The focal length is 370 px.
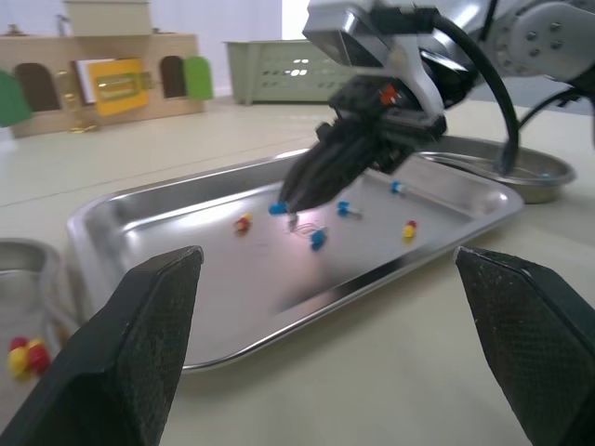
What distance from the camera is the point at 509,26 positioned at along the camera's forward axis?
23.6 centimetres

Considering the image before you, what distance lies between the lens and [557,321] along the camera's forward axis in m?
0.06

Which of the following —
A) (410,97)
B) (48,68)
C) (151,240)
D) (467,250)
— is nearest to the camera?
(467,250)

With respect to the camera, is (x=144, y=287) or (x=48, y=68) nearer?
(x=144, y=287)

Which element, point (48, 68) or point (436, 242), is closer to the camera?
point (436, 242)

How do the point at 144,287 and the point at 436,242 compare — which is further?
the point at 436,242

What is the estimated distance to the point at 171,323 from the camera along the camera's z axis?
3.02 inches

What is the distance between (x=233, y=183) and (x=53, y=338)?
0.21 metres

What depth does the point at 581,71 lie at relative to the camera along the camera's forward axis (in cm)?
24.6

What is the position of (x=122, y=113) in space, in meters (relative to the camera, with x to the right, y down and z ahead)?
(-0.302, -0.181, 0.595)

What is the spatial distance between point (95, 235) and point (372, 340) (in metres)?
0.20

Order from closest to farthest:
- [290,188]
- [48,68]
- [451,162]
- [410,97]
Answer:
[410,97]
[290,188]
[451,162]
[48,68]

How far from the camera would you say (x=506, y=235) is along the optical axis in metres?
0.28

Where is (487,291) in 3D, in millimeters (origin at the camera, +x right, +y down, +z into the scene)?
(44, 16, 86)

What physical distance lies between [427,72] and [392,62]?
1.09 inches

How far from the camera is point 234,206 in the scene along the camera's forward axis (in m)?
0.32

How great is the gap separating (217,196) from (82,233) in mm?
125

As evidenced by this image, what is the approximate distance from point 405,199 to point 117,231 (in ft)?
0.81

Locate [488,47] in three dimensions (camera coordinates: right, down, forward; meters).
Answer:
(0.126, -0.120, 0.247)

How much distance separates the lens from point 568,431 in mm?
62

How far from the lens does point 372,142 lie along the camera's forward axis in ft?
0.72

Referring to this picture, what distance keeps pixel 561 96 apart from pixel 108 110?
57.8 centimetres

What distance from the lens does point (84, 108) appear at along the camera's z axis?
1.801ft
